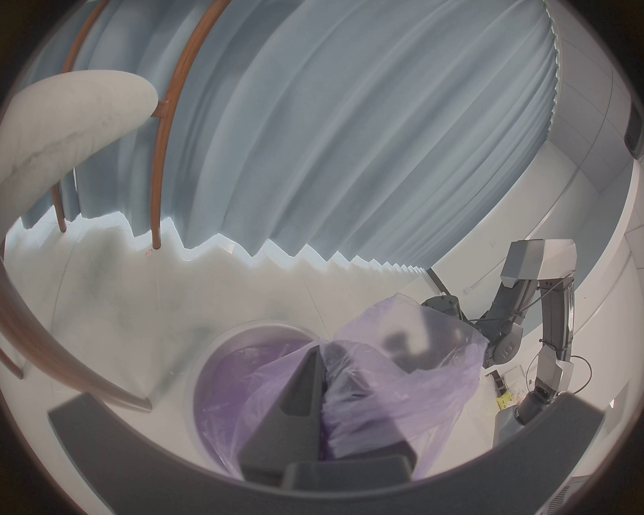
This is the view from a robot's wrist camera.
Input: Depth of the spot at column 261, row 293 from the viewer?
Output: I'd say 54.0 cm.
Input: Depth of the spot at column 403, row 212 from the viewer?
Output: I'd say 85.6 cm.
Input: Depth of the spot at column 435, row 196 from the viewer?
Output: I'd say 84.9 cm.
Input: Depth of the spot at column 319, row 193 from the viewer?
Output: I'd say 55.4 cm.
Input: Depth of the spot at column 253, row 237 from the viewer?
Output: I'd say 54.2 cm.
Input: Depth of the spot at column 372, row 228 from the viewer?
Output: I'd say 86.0 cm.
